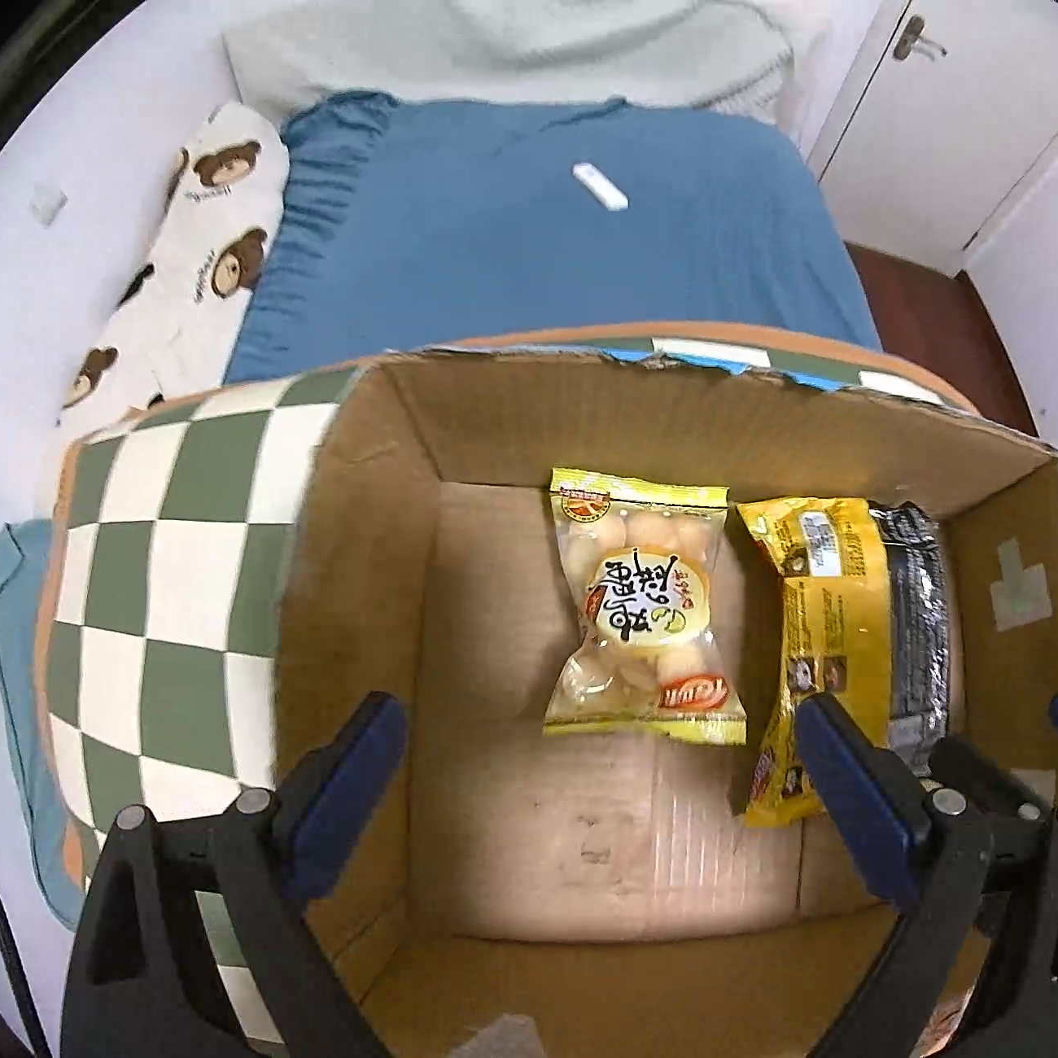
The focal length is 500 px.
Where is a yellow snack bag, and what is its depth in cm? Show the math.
Pixel: (636, 545)
Edge pixels: (645, 727), (651, 482)
Span in pixels = sqrt((651 - 645)**2 + (727 - 482)**2) = 245 px
True span ~ 11.3 cm
Distance = focal length * true span / span in pixels = 500 * 11.3 / 245 = 23.1 cm
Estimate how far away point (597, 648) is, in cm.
20.6
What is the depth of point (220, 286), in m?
0.626
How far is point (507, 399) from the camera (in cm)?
18.7
